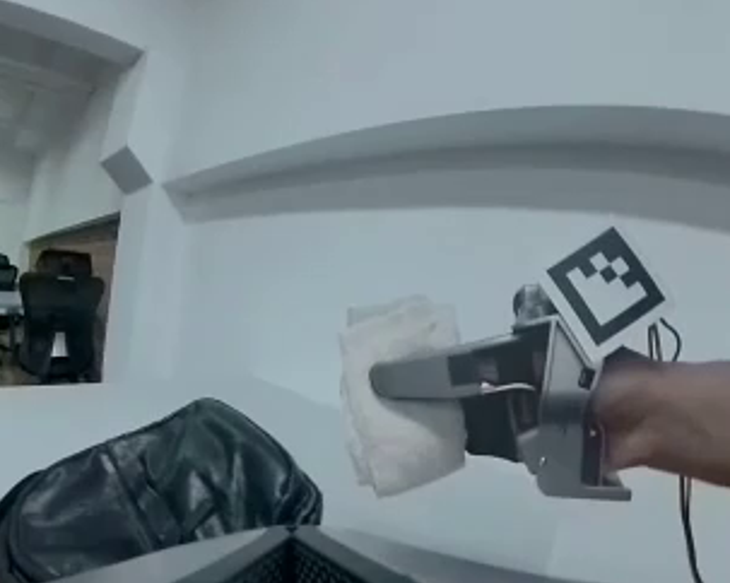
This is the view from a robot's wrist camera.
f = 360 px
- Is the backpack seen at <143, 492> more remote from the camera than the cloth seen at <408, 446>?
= Yes
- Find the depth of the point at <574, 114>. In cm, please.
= 67.9
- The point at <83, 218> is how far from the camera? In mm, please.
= 2372
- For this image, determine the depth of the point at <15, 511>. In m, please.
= 0.213
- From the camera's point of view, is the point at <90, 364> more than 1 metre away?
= Yes
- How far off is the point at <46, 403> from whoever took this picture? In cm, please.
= 56.1
